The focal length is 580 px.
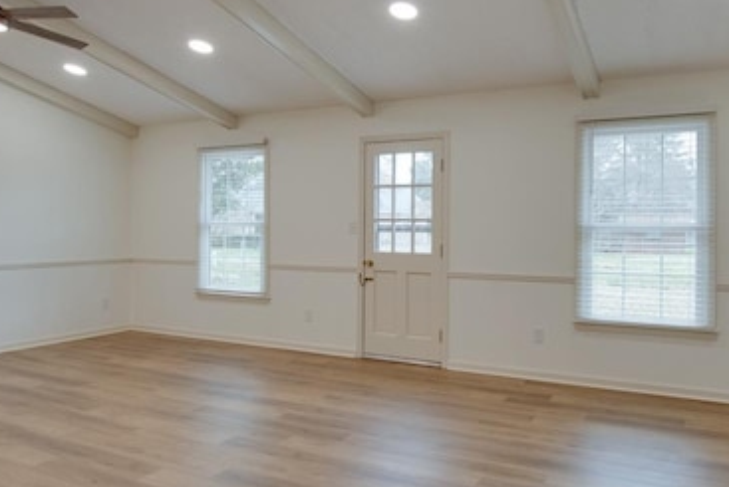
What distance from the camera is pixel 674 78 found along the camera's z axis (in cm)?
420

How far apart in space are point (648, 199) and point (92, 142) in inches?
238

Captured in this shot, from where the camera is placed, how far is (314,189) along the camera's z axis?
596 cm

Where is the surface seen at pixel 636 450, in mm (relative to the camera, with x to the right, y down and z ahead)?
(1577, 1191, 3211)

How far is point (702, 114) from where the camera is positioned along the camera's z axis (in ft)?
13.4

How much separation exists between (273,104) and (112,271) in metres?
3.02

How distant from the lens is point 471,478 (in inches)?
115

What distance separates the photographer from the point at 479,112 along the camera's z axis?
5027 mm

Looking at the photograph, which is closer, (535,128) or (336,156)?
(535,128)

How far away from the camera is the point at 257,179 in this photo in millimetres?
6461

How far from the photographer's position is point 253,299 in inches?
253

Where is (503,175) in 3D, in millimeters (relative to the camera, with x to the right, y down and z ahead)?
(1226, -592, 4918)

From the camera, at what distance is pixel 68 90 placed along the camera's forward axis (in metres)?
6.43

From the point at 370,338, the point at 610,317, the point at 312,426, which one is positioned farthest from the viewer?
the point at 370,338

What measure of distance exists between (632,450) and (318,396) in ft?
7.34

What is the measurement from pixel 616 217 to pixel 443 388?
6.39ft

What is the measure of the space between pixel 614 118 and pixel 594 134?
0.20 m

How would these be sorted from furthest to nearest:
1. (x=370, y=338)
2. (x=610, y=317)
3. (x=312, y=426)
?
(x=370, y=338)
(x=610, y=317)
(x=312, y=426)

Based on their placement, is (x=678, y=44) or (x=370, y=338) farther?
(x=370, y=338)

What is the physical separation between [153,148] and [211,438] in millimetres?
4597

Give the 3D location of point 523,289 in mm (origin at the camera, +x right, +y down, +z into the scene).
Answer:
(1379, 390, 4847)

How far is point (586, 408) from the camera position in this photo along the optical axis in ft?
13.1

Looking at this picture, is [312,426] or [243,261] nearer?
[312,426]
